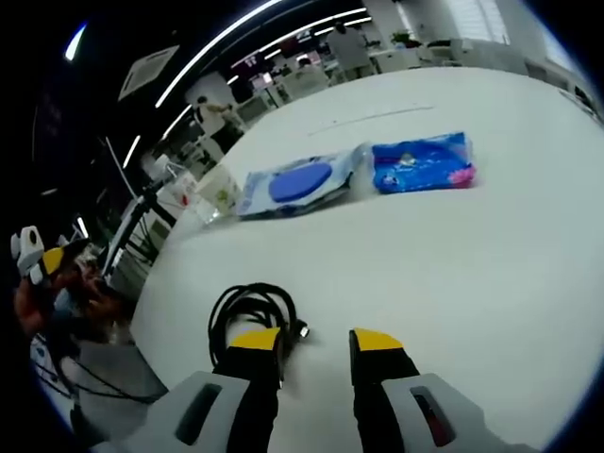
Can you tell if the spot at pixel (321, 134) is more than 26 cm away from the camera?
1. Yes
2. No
1
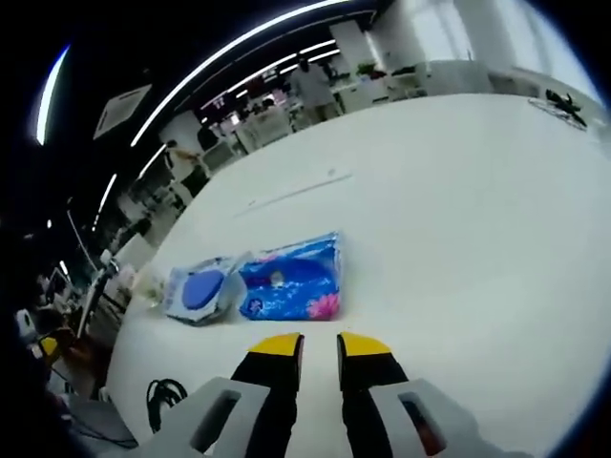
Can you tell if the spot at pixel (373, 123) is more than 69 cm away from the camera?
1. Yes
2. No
2
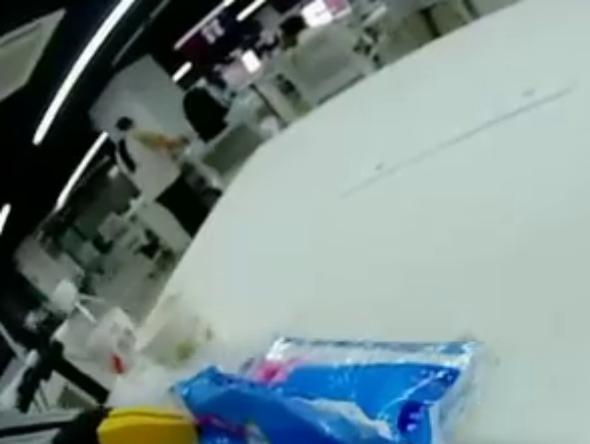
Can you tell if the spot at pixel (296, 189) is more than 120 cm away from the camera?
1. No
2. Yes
1
